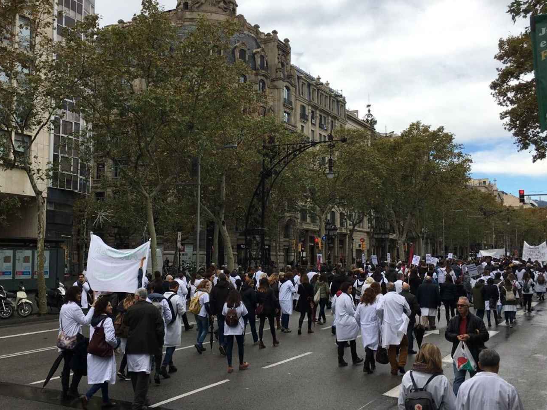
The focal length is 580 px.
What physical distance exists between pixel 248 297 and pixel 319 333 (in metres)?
4.06

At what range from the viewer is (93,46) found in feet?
69.8

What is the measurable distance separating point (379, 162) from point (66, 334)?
41966mm

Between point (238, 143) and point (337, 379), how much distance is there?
2663cm

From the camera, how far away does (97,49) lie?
23.9m

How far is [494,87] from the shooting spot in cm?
2252

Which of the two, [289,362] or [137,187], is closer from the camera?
[289,362]

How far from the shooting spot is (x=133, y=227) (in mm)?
46353

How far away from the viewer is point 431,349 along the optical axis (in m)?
5.32

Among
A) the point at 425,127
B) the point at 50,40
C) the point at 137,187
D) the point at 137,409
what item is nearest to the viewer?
the point at 137,409

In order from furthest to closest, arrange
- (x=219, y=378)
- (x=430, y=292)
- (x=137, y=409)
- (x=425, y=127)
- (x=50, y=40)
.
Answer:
(x=425, y=127)
(x=50, y=40)
(x=430, y=292)
(x=219, y=378)
(x=137, y=409)

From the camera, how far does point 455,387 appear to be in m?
8.09

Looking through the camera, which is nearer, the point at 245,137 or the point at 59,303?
the point at 59,303

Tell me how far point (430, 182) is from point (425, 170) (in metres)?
2.52

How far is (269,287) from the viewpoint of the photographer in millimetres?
14324

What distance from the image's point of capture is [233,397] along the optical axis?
8.87 meters

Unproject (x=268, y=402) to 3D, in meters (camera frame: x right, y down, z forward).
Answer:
(-0.08, 2.95, 8.60)

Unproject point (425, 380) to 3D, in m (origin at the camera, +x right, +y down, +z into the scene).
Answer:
(1.37, 1.58, 5.27)

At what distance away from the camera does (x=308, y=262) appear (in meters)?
69.5

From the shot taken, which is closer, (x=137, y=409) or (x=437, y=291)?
(x=137, y=409)

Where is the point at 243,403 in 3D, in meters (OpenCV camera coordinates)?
(-0.44, 2.94, 8.52)

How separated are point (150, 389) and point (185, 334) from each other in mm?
6492

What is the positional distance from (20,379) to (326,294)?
31.4 feet
